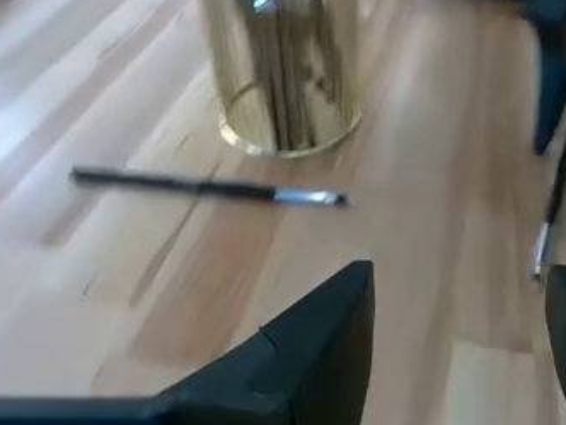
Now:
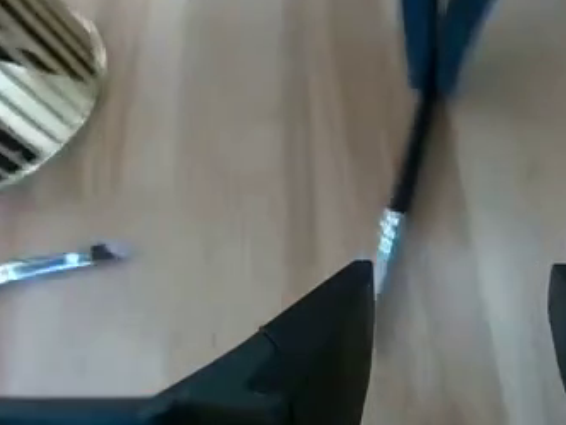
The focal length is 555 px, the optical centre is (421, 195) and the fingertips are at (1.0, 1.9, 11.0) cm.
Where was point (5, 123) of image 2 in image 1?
[314, 123]
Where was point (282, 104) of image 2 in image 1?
[449, 163]
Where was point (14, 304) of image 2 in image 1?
[284, 213]
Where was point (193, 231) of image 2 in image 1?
[392, 208]
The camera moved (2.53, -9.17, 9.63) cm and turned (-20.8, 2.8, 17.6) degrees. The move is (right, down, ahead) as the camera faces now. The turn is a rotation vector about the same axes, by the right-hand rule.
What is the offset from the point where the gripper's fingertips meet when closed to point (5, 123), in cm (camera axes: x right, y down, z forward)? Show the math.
Match in image 1: (314, 123)
Lens distortion: small
Corrected for the turn = (314, 123) rotated by (20.8, -2.8, -17.6) degrees = (220, -54)
Parallax in x = 220 - 5 = 215 px
Pixels from centre = 220 - 421 = -201 px
Depth = (focal length * move right - pixels from centre * move ahead) / parallax = (555 * 2.53 - (-201) * 9.63) / 215 = (1404.15 - (-1935.63)) / 215 = 3339.78 / 215 = 15.5 cm
Right of the camera ~ -11.8 cm
Down from the camera ~ -2.0 cm
From the fingertips = (right, down, depth) - fingertips = (-11.8, -2.0, 15.5) - (1.0, 1.9, 11.0) = (-12.8, -3.9, 4.5) cm
Between the fingers? no
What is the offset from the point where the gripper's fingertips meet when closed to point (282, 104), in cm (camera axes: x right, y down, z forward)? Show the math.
Match in image 1: (449, 163)
Lens distortion: small
Corrected for the turn = (449, 163) rotated by (20.8, -2.8, -17.6) degrees = (378, -53)
Parallax in y = -53 - 104 = -157 px
Pixels from centre = -53 - 195 = -248 px
Depth = (focal length * move down - pixels from centre * move ahead) / parallax = (555 * (-9.17) - (-248) * 9.63) / (-157) = (-5089.35 - (-2388.24)) / (-157) = -2701.11 / (-157) = 17.2 cm
Right of the camera = (x - centre x) * depth / focal length = (282 - 421) * 17.2 / 555 = -4.3 cm
Down from the camera = (y - centre y) * depth / focal length = (104 - 195) * 17.2 / 555 = -2.8 cm
From the fingertips = (right, down, depth) - fingertips = (-4.3, -2.8, 17.2) - (1.0, 1.9, 11.0) = (-5.3, -4.7, 6.2) cm
Between the fingers? no
